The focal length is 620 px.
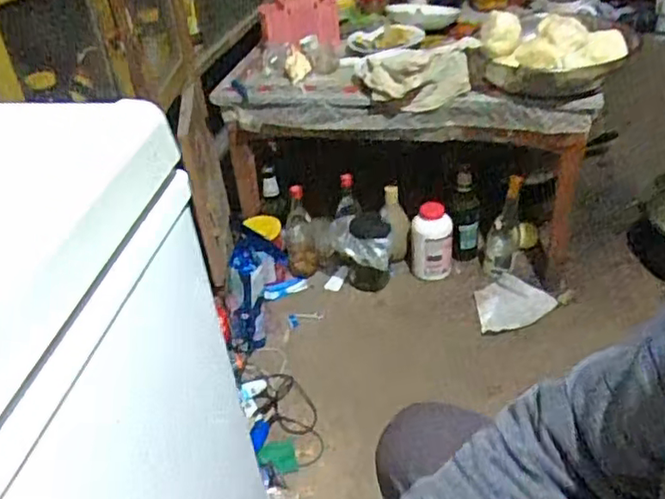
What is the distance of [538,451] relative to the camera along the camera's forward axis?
435 millimetres

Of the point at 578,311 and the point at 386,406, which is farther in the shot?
the point at 578,311

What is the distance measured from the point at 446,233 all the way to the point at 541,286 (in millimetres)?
252

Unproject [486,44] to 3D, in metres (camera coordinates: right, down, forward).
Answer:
(0.306, -0.409, 1.249)

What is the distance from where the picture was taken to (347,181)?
146.8 cm

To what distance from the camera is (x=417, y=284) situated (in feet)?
4.986

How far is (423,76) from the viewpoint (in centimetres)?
123.3

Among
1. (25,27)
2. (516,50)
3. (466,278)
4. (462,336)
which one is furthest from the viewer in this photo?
(466,278)

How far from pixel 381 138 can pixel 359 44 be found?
292mm

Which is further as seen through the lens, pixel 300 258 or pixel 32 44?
pixel 300 258

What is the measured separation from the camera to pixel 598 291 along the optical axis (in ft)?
4.771

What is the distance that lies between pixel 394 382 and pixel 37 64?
2.988 feet

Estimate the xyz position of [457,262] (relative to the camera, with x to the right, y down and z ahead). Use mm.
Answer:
(305, 32, 1549)

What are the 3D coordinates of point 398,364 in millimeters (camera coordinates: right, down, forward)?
(140, 243, 1340)

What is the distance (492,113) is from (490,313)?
441 millimetres

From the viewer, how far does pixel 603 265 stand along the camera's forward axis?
4.887ft

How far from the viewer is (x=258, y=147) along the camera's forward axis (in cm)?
141.4

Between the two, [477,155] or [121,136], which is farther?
[477,155]

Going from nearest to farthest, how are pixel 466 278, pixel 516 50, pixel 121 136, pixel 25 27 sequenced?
pixel 121 136 < pixel 25 27 < pixel 516 50 < pixel 466 278

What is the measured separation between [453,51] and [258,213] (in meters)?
0.604

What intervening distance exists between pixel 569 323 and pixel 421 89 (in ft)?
2.012

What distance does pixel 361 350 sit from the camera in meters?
1.343

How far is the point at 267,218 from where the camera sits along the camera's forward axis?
152.1 centimetres
